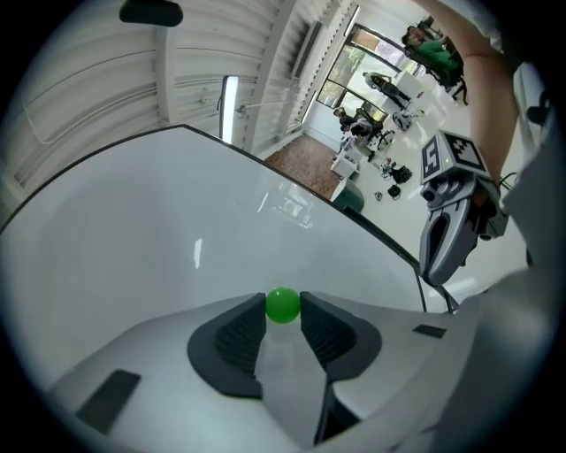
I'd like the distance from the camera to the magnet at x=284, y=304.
~3.9 in

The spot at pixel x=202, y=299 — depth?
~4.8 in

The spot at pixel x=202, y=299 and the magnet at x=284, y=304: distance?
~3.7 in

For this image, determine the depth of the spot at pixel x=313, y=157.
~192.2 in

